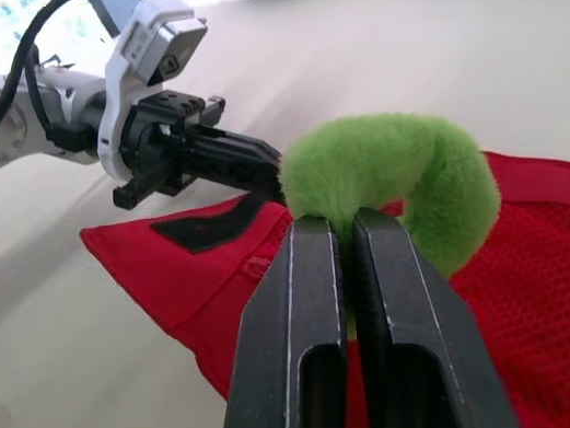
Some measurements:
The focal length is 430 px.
Quick one: depth of the point at 440,217?
=> ~10.7 centimeters.
What's the spatial distance between the point at 440,217 and the point at 64,243?
=> ~29.5 centimeters.
how much further is the point at 64,243 than the point at 120,101 from the cam
=> ~6.8 centimeters.
Give me the range from the camera to the point at 255,126.
=> ~33.0 centimeters.
Can you tell me which is farther away, the point at 209,288 or the point at 249,130?
=> The point at 249,130.
From where this photo was taken, how far away is the point at 249,122?
=> ~33.7 centimeters.
how far away is the point at 120,101 from the point at 209,288
=> ~14.6 centimeters.
Now find how far the point at 249,122 is from the point at 255,126.
=> ~1.0 centimeters.
